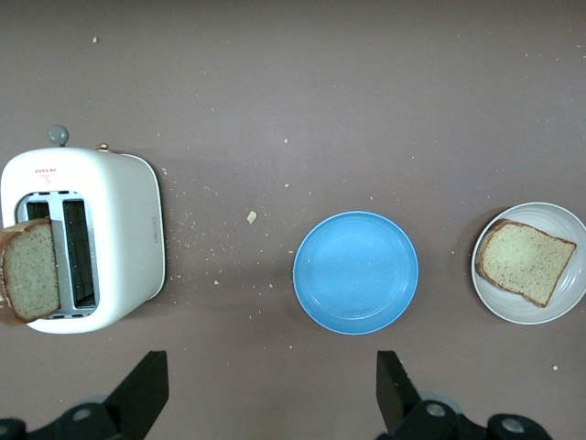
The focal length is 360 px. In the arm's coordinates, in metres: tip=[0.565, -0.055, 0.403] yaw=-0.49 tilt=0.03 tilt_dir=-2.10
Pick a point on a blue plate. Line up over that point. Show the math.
Blue plate: pixel (354, 266)
Spot straight below the gripper: (290, 231)
Gap right in the image: about 0.104 m
Gap up in the image: about -0.058 m
Image right, in the arm's axes = (cos(yaw), sin(yaw)) = (cos(-0.49), sin(-0.49)) = (0.882, -0.471)
Image up, in the arm's axes = (-sin(yaw), cos(yaw)) = (0.471, 0.882)
Move = gap right * image right + gap up * image up = 0.104 * (0.882, -0.471) + (-0.058) * (0.471, 0.882) = (0.064, -0.100) m
New position = tip + move = (0.565, -0.055) + (0.064, -0.100) = (0.629, -0.155) m
Distance to move = sqrt(0.064^2 + (-0.100)^2) = 0.119 m
Already lined up (within 0.02 m)? 0.119 >= 0.02, so no
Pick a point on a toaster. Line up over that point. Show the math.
Toaster: pixel (98, 194)
Spot straight below the gripper: (290, 231)
Gap right in the image: about -0.217 m
Gap up in the image: about 0.069 m
Image right, in the arm's axes = (cos(yaw), sin(yaw)) = (cos(-0.49), sin(-0.49)) = (0.882, -0.471)
Image up, in the arm's axes = (-sin(yaw), cos(yaw)) = (0.471, 0.882)
Move = gap right * image right + gap up * image up = -0.217 * (0.882, -0.471) + 0.069 * (0.471, 0.882) = (-0.159, 0.163) m
New position = tip + move = (0.565, -0.055) + (-0.159, 0.163) = (0.406, 0.108) m
Distance to move = sqrt((-0.159)^2 + 0.163^2) = 0.228 m
Already lined up (within 0.02 m)? 0.228 >= 0.02, so no
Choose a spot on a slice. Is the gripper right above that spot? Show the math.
Slice: pixel (29, 289)
Spot straight below the gripper: (290, 231)
Gap right in the image: about -0.272 m
Gap up in the image: about -0.028 m
Image right, in the arm's axes = (cos(yaw), sin(yaw)) = (cos(-0.49), sin(-0.49)) = (0.882, -0.471)
Image up, in the arm's axes = (-sin(yaw), cos(yaw)) = (0.471, 0.882)
Move = gap right * image right + gap up * image up = -0.272 * (0.882, -0.471) + (-0.028) * (0.471, 0.882) = (-0.253, 0.103) m
New position = tip + move = (0.565, -0.055) + (-0.253, 0.103) = (0.312, 0.048) m
Distance to move = sqrt((-0.253)^2 + 0.103^2) = 0.273 m
Lined up (within 0.02 m)? 0.273 >= 0.02, so no
